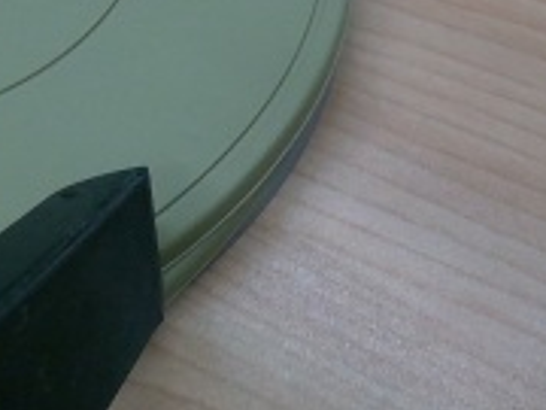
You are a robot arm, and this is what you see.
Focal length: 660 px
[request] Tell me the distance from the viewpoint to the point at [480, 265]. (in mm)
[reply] 113
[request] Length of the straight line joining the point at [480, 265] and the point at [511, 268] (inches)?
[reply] 0.2
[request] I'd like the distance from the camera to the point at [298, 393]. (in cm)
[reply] 10.7
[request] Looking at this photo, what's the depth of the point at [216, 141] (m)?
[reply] 0.108
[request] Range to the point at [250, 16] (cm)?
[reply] 11.5
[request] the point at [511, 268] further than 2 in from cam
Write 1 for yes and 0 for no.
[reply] 1
